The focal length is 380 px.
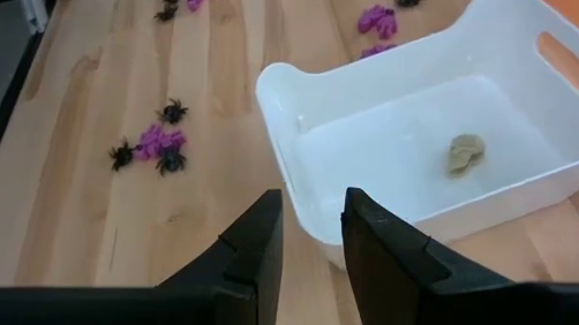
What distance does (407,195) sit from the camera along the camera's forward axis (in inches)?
10.61

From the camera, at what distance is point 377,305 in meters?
0.080

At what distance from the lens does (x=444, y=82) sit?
0.312m

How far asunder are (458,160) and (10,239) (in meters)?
0.367

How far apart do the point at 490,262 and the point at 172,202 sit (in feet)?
0.770

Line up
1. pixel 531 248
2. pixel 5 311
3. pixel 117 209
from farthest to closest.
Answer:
pixel 117 209
pixel 531 248
pixel 5 311

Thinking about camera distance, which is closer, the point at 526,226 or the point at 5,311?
the point at 5,311

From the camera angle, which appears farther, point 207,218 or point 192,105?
point 192,105

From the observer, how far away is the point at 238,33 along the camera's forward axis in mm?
406

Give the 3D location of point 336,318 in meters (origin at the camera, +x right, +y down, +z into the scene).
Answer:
(0.029, 0.098, 0.239)

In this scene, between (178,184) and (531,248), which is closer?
(531,248)

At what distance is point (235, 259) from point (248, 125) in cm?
27.4

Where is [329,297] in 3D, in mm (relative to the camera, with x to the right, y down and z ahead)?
(26, 88, 246)

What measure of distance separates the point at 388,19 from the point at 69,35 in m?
0.395

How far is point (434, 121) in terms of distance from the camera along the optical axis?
0.297 m

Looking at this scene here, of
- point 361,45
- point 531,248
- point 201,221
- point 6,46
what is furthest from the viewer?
point 6,46

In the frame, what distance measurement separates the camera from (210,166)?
31.8 centimetres

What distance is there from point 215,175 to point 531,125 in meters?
0.247

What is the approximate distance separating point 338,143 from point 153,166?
162 millimetres

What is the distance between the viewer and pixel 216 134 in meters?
0.336

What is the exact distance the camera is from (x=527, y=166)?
10.34 inches

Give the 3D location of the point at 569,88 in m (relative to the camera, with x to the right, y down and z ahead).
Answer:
(0.177, -0.047, 0.237)

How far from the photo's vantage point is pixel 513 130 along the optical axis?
27.9 cm
